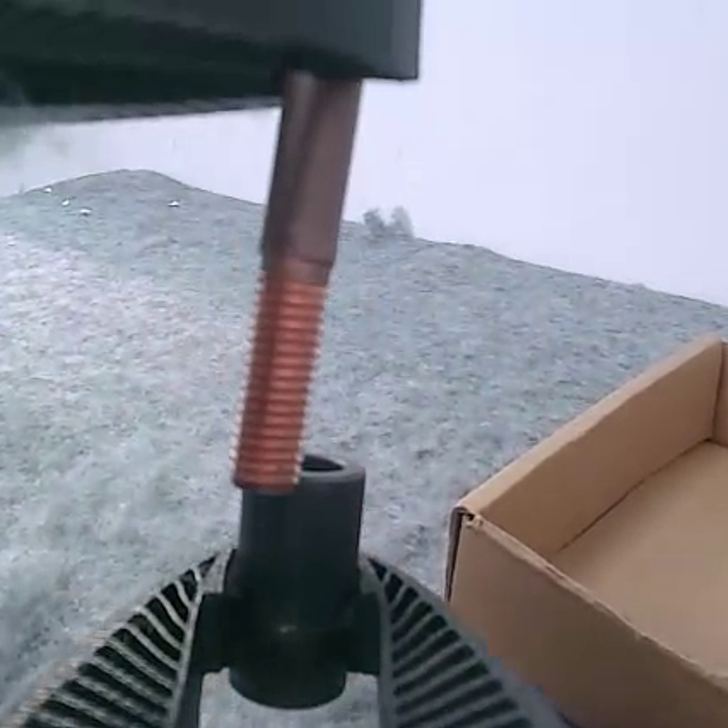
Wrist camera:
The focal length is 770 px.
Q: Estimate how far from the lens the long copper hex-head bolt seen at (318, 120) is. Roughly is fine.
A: Its depth is about 9 centimeters.
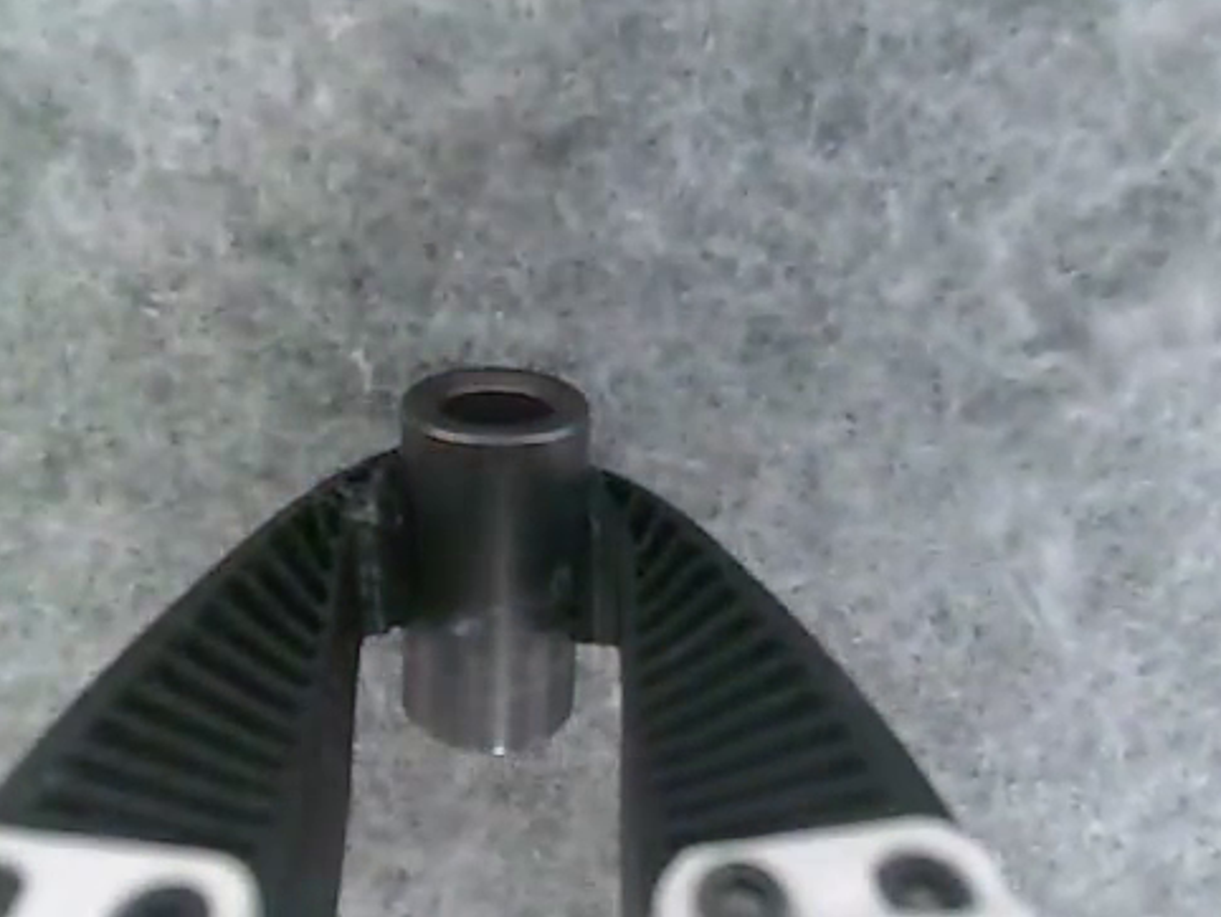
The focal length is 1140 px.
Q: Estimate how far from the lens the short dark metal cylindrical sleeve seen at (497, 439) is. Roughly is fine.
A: Its depth is about 11 centimeters.
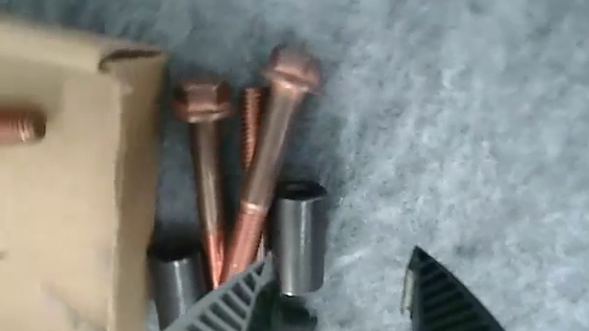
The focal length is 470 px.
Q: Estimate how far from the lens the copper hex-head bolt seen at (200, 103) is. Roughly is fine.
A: Its depth is about 13 centimeters.
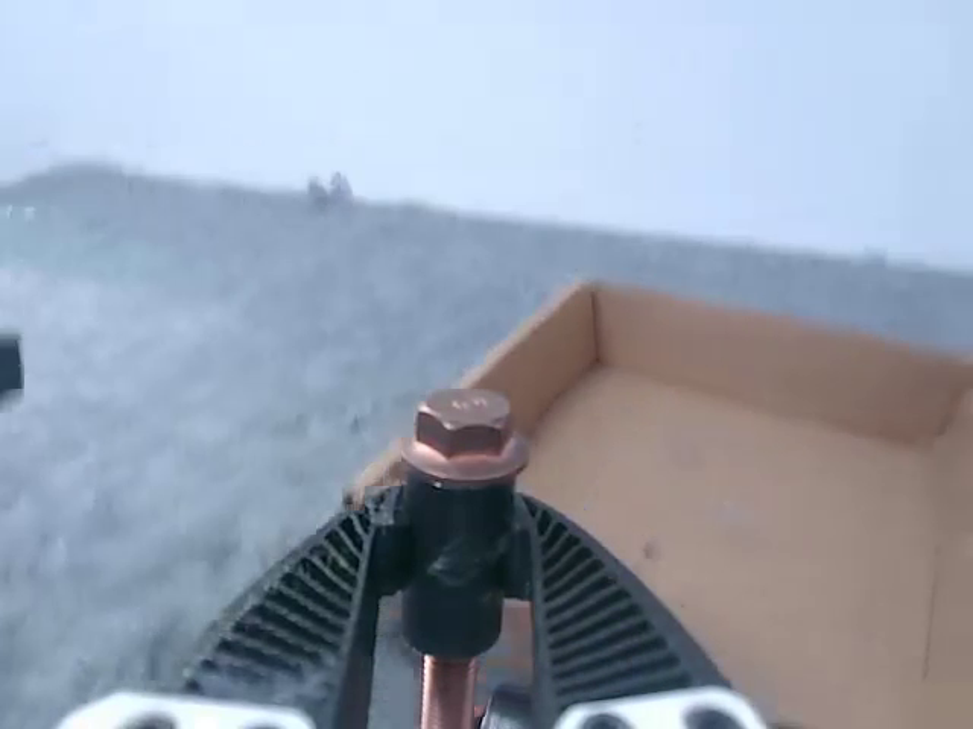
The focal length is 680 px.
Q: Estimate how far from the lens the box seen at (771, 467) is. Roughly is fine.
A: Its depth is about 25 centimeters.
